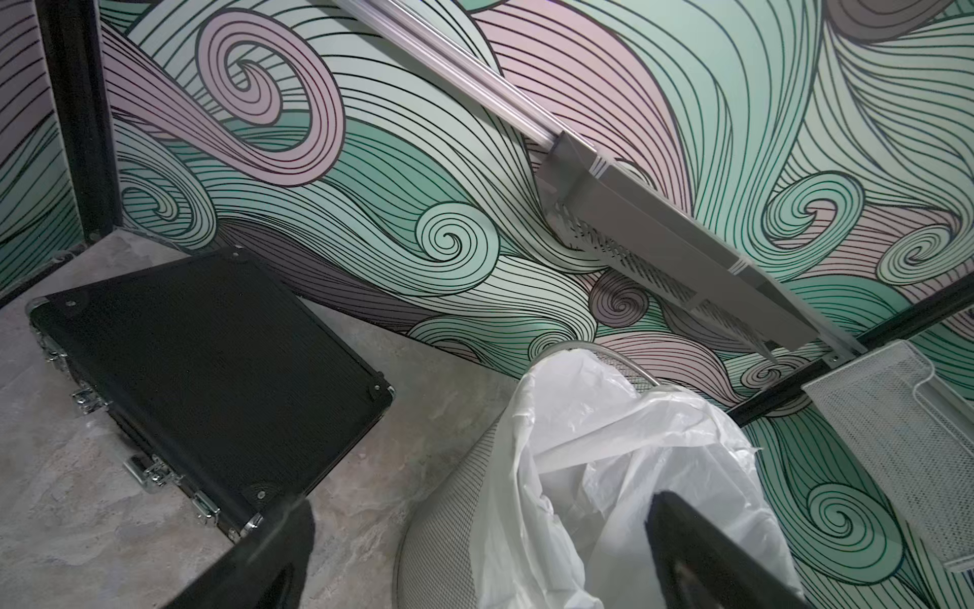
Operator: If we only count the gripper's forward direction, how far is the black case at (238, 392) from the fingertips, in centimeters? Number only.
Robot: 22.0
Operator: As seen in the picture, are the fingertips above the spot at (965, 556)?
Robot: yes
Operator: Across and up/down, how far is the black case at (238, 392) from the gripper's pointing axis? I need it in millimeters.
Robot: left by 253, then down by 143
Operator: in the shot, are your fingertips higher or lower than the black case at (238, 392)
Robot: lower
